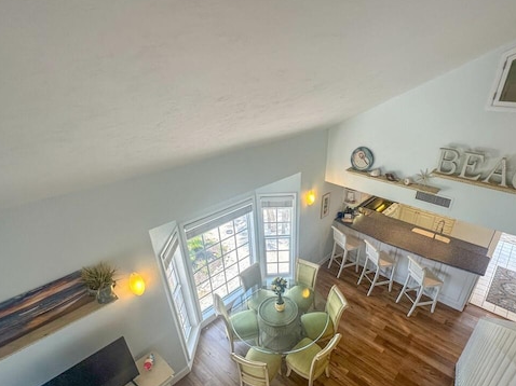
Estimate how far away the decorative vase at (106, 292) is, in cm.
239.6
